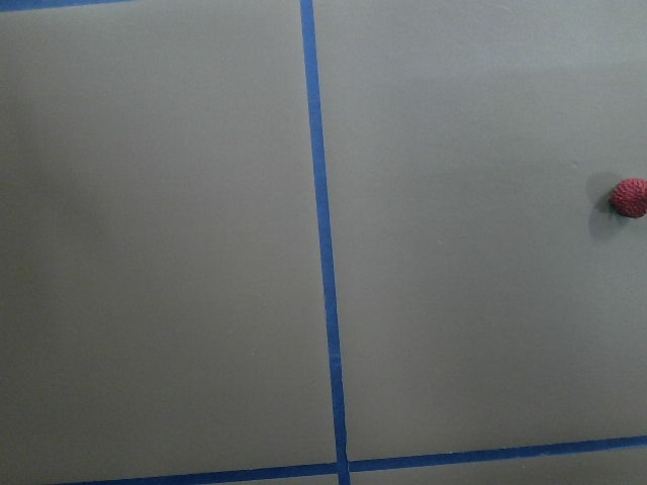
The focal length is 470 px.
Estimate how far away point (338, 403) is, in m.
0.384
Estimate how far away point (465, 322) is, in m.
0.381
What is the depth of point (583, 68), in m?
0.369
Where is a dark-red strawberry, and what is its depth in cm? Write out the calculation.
Location: (629, 197)
Edge pixels: (627, 179), (627, 216)
Size in pixels = 216 - 179 = 37 px
Physical size ≈ 2.9 cm
Depth = focal length · physical size / size in pixels = 470 · 2.9 / 37 = 36.8 cm
